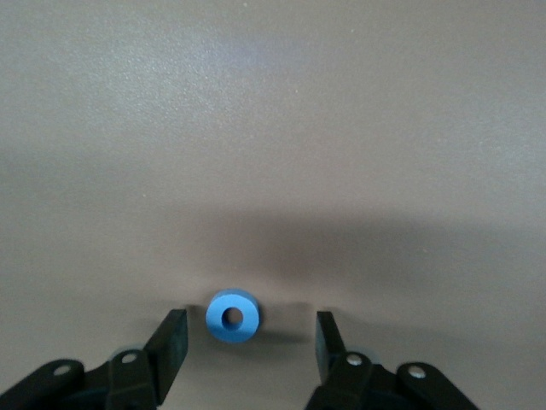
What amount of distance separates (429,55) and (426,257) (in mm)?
93

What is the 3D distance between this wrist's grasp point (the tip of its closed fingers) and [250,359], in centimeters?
1.7

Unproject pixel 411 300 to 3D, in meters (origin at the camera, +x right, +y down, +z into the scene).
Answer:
(0.067, 0.046, 0.162)

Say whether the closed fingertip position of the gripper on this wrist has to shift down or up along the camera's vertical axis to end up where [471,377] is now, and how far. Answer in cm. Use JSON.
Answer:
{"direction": "down", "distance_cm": 2.8}

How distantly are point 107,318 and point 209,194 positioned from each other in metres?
0.081

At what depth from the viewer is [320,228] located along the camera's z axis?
0.515 feet

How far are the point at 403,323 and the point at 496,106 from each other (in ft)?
0.365

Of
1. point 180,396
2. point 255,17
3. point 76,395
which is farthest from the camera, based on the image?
point 180,396

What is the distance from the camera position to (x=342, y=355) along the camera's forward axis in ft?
0.378

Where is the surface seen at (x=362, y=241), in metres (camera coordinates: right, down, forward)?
(0.042, 0.017, 0.158)

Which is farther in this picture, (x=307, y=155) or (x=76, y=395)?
(x=307, y=155)

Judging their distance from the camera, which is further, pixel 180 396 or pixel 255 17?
pixel 180 396

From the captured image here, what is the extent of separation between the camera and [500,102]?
15.0 centimetres

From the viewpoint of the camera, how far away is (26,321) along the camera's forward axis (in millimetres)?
163

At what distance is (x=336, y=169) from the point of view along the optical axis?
0.154m

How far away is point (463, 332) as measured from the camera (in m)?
0.164

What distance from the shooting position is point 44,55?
5.81 inches

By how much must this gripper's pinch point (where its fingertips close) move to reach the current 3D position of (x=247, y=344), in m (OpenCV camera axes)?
(-0.003, 0.009, 0.001)

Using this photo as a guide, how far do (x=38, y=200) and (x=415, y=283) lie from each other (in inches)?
7.31

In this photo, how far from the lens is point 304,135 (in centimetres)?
15.2

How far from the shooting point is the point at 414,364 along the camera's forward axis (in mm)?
107

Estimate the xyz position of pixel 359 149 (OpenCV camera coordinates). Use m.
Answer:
(0.039, -0.026, 0.153)

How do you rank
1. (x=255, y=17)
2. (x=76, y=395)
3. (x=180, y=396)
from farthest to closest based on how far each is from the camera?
(x=180, y=396)
(x=255, y=17)
(x=76, y=395)

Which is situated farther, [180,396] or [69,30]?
[180,396]

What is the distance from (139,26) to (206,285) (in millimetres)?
123

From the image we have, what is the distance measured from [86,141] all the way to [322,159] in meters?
0.110

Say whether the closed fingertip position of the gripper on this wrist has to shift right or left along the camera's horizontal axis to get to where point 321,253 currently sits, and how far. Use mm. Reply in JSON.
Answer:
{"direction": "right", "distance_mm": 33}
